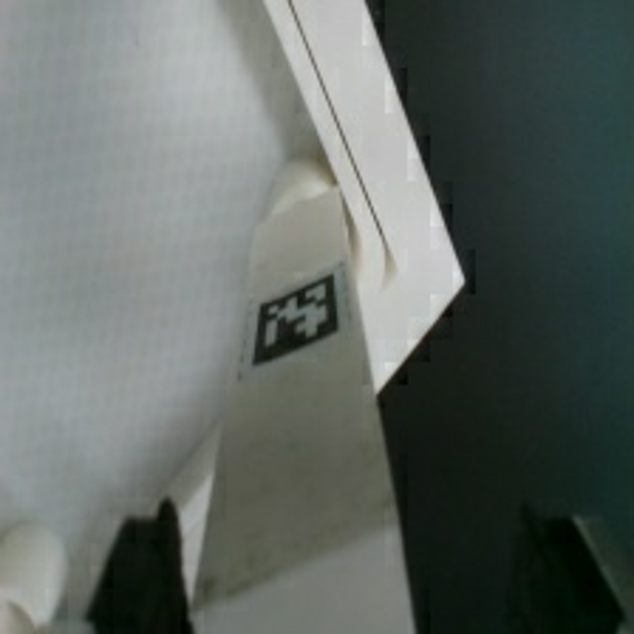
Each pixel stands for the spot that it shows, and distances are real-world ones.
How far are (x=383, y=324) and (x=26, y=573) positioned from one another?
17.0 centimetres

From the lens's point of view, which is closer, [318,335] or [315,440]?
[315,440]

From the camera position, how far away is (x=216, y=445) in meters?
0.201

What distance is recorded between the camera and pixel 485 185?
208 mm

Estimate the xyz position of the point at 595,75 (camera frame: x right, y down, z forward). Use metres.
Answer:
(0.123, -0.060, 0.201)

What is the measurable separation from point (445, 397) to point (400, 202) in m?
0.081

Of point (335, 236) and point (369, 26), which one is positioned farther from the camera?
point (369, 26)

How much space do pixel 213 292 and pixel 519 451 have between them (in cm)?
16.7

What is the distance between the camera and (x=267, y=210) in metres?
0.184

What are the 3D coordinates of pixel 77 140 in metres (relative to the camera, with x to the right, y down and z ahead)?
(-0.099, -0.039, 0.182)

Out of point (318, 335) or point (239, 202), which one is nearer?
point (318, 335)

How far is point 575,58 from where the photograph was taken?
19.8 cm

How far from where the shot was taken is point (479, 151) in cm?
20.4

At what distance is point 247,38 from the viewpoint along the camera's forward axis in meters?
0.182

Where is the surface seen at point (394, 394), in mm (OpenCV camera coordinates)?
(37, 24, 227)

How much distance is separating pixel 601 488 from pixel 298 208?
20.7 centimetres

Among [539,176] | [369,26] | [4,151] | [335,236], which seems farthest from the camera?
[539,176]

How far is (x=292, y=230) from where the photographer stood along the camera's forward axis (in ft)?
0.476

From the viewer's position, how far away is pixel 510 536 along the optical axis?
254 millimetres

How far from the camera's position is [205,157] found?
189 millimetres

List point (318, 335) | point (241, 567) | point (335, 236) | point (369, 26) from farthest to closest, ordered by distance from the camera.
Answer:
point (369, 26), point (335, 236), point (318, 335), point (241, 567)

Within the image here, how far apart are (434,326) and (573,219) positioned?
2.82 inches

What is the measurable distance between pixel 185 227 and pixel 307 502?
0.141 m
